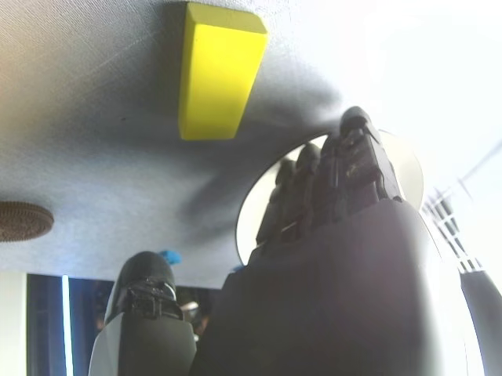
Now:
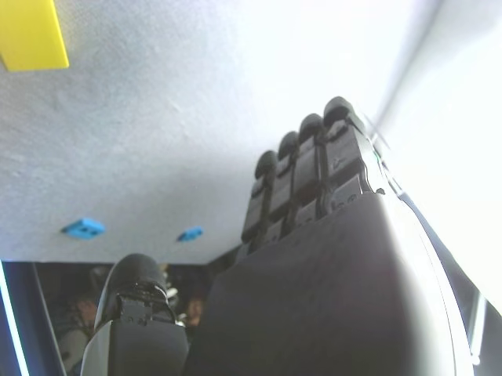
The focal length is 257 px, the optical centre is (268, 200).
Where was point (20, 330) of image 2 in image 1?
[72, 332]
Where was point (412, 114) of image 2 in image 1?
out of view
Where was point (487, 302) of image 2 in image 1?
out of view
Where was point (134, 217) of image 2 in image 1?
[209, 251]
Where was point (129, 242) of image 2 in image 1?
[194, 271]
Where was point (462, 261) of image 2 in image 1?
out of view
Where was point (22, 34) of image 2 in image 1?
[212, 110]
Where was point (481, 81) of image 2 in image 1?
out of view
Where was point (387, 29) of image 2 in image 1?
out of view
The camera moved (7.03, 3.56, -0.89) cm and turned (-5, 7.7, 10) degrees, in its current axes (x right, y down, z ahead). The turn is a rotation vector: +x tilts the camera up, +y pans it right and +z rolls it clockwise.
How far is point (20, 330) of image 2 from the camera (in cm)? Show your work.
Match in image 1: (72, 332)
Lens distortion: too large to triangulate
Estimated depth ≈ 45.0 cm
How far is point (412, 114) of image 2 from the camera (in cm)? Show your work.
Match in image 1: out of view, so can't triangulate
Estimated depth ≈ 49.4 cm
